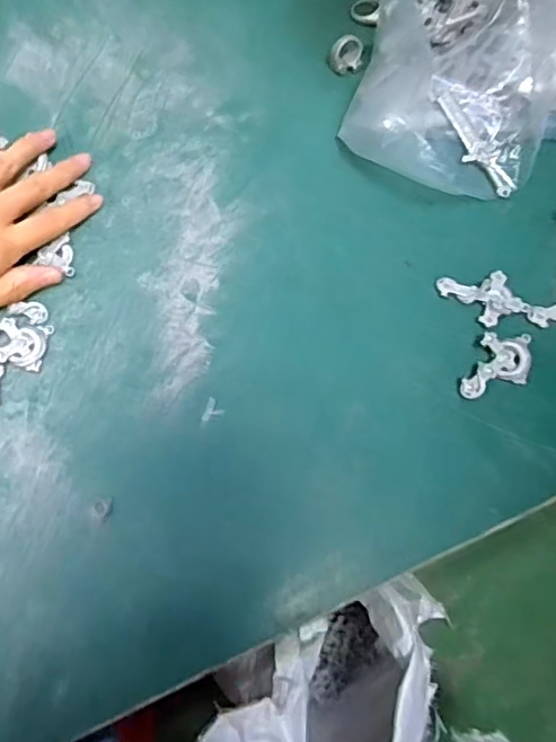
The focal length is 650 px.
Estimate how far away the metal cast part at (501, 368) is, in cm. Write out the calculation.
Edges: (460, 381), (527, 381)
Real size ≈ 3.7 cm
Size in pixels = 527 - 460 = 67 px
Distance = focal length × real size / size in pixels = 650 × 3.7 / 67 = 35.9 cm
